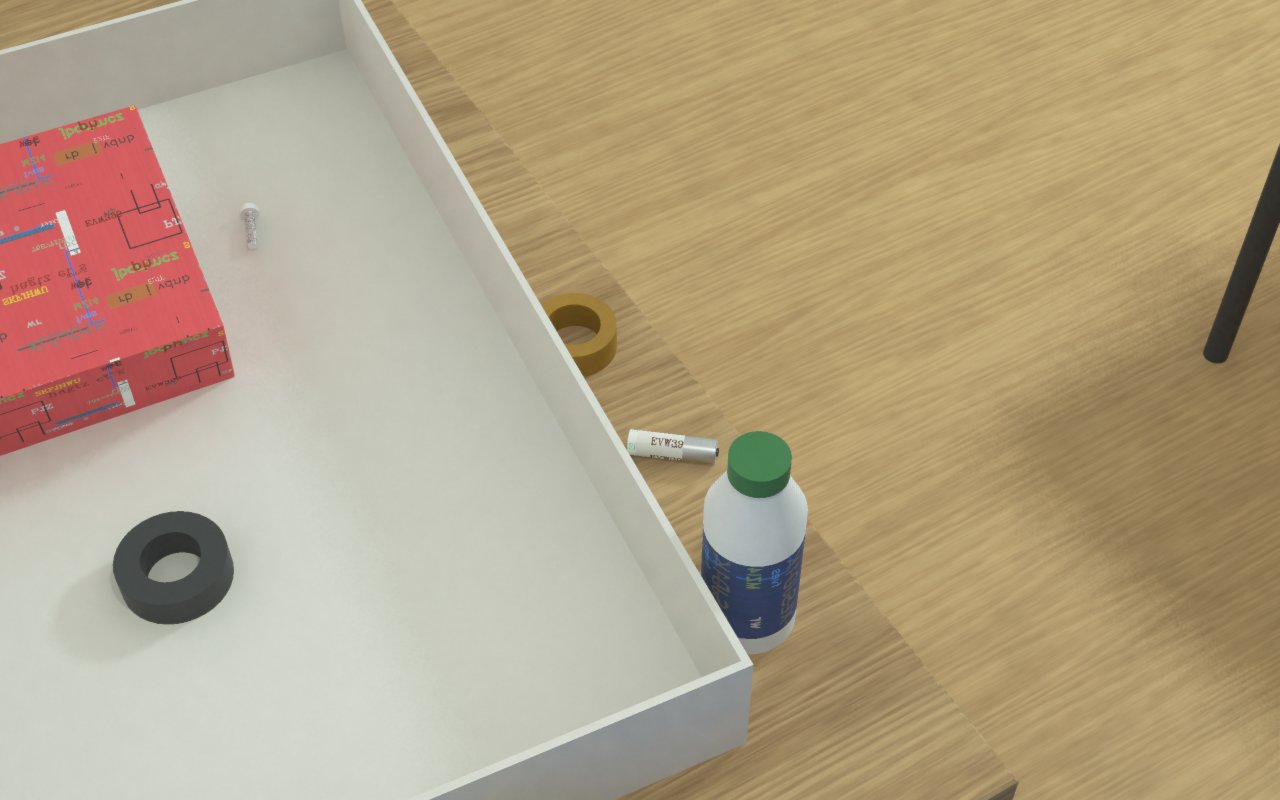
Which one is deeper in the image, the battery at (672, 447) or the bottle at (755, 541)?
The battery
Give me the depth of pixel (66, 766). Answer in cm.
87.1 cm
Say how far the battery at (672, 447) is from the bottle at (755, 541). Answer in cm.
15.6 cm
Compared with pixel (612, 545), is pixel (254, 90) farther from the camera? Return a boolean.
True
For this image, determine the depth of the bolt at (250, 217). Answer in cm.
110.5 cm
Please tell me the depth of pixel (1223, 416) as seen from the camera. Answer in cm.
196.8 cm
